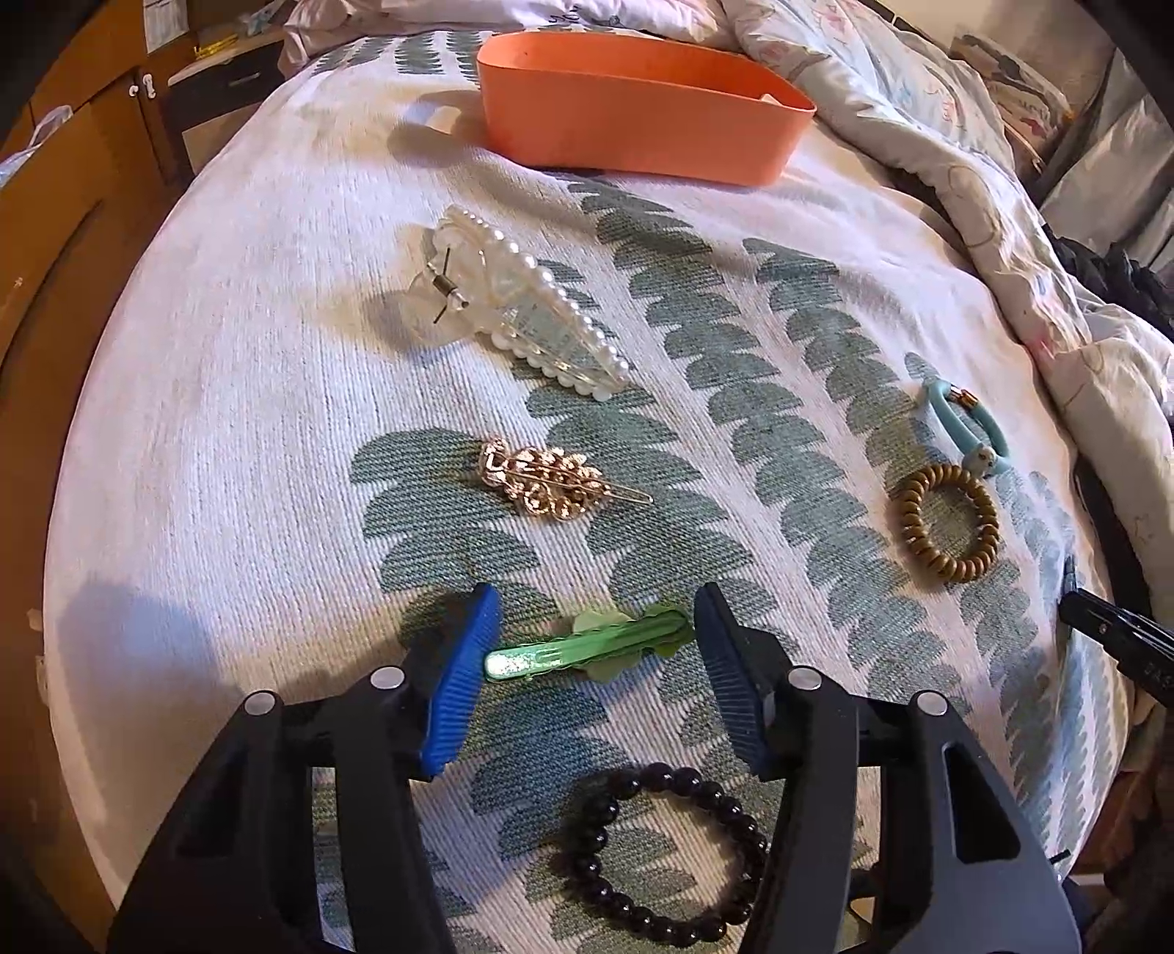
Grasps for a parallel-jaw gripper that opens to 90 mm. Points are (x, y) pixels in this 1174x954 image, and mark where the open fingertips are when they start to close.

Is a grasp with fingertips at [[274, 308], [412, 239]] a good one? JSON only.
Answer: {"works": false, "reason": "misses"}

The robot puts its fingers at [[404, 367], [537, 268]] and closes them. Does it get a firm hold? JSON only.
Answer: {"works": true}

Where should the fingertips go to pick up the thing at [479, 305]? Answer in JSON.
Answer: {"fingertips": [[379, 328], [580, 301]]}

